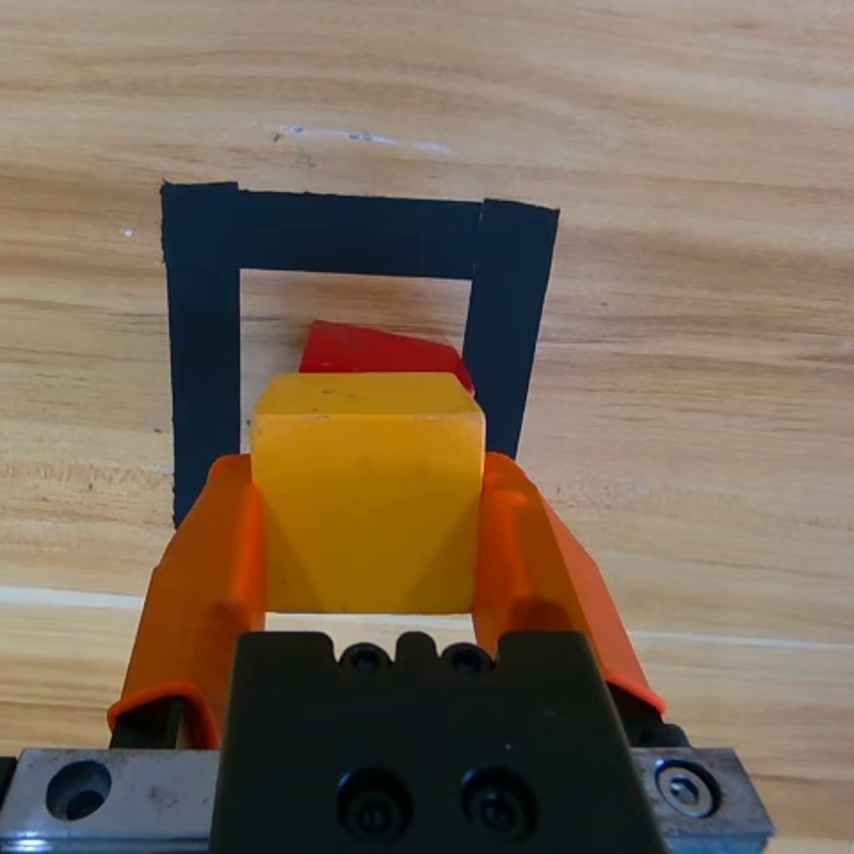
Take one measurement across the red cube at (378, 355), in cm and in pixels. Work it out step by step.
Actual span ≈ 4.2 cm
Endpoints: (304, 345), (464, 367)
Span in pixels = √((464 - 304)² + (367 - 345)²) = 162 px
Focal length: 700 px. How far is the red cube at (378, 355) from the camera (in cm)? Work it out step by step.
Depth = focal length · actual span / span in pixels = 700 · 4.2 / 162 = 18.1 cm
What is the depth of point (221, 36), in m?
0.165
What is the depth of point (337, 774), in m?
0.064
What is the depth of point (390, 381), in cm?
14.1
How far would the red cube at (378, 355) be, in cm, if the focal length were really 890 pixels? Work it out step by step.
Depth = focal length · actual span / span in pixels = 890 · 4.2 / 162 = 23.1 cm
